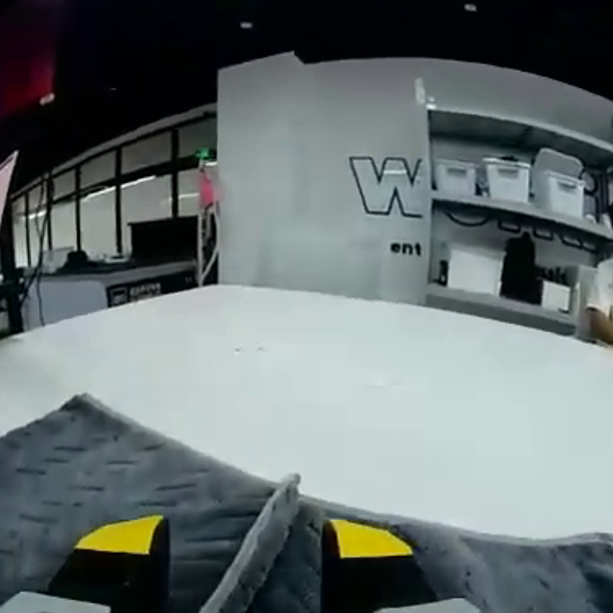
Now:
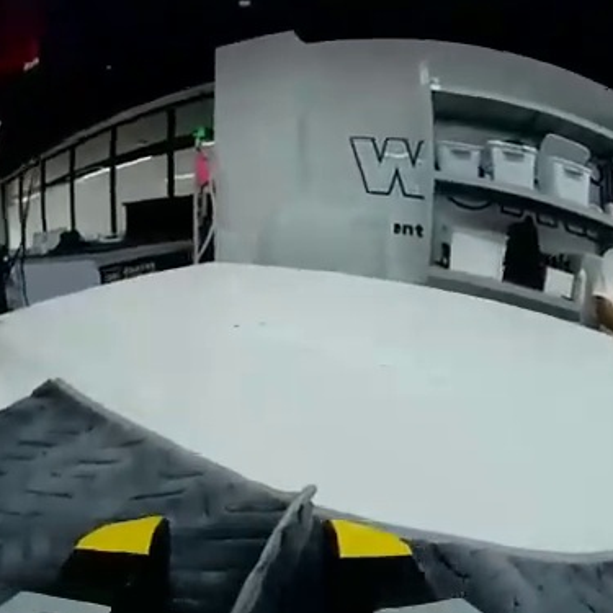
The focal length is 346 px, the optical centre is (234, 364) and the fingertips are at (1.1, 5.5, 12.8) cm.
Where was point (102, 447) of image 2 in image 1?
[127, 450]
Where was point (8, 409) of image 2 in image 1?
[43, 420]
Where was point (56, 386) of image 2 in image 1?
[84, 400]
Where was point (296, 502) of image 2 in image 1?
[283, 488]
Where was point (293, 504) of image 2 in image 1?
[279, 489]
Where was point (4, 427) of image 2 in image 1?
[38, 435]
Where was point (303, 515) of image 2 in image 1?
[289, 499]
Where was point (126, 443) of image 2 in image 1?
[147, 448]
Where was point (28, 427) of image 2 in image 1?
[60, 435]
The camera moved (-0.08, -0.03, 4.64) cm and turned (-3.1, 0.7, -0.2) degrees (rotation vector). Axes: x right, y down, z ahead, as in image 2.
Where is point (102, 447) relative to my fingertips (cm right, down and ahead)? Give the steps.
Match in image 1: (127, 450)
Lens distortion: too large to triangulate
Depth ≈ 19.4 cm
Right of the camera ≈ -8.0 cm
Down from the camera ≈ 5.0 cm
From the fingertips = (right, down, depth) - fingertips = (-8.0, 5.0, 19.4) - (1.1, 5.5, 12.8) = (-9.1, -0.5, 6.6) cm
Between the fingers? no
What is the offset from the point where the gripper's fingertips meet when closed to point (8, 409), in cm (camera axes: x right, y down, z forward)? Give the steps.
Match in image 1: (43, 420)
Lens distortion: too large to triangulate
Depth ≈ 22.6 cm
Right of the camera ≈ -17.5 cm
Down from the camera ≈ 3.5 cm
From the fingertips = (right, down, depth) - fingertips = (-17.5, 3.5, 22.6) - (1.1, 5.5, 12.8) = (-18.6, -2.0, 9.8) cm
Between the fingers? no
